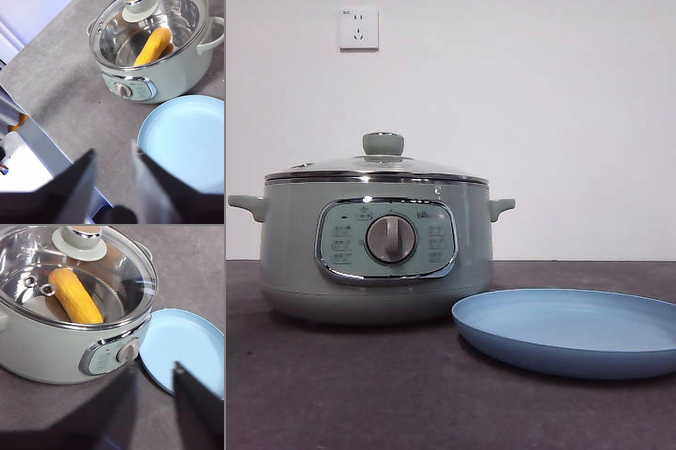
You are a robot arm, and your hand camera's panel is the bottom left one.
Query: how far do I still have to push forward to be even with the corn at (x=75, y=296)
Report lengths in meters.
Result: 0.307 m forward.
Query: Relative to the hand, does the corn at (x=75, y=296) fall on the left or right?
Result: left
